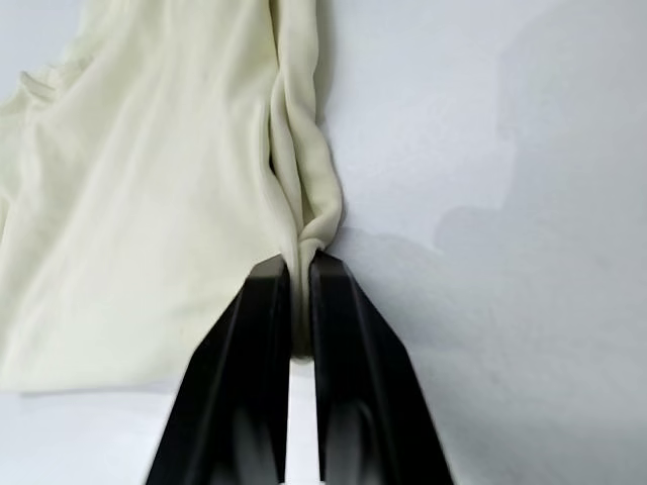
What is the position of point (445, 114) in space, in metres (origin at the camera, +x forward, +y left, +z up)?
(0.091, -0.037, 0.042)

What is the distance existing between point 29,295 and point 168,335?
144 millimetres

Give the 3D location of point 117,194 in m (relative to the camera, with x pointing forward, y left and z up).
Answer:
(0.169, 0.112, 0.034)

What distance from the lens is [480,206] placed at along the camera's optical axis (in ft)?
0.275

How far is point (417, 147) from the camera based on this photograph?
3.75 inches

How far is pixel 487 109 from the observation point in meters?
0.084

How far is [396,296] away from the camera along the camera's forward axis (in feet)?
0.305

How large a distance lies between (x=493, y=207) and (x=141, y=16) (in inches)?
8.14

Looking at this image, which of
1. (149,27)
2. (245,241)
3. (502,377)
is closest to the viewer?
(502,377)

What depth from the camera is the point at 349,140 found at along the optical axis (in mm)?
107

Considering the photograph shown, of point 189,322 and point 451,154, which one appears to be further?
point 189,322

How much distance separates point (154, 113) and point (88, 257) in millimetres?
88

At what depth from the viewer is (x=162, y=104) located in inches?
6.31

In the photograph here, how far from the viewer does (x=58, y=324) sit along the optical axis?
0.180m

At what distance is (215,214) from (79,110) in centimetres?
14.3

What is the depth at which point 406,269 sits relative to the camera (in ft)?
0.304

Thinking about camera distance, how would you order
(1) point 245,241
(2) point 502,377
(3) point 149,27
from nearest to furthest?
(2) point 502,377
(1) point 245,241
(3) point 149,27

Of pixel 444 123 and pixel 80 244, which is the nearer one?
pixel 444 123

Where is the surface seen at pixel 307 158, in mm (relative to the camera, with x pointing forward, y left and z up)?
(100, 5, 32)

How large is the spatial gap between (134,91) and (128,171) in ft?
0.153

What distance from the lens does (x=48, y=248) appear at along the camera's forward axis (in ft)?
0.634

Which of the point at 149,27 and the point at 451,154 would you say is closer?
the point at 451,154
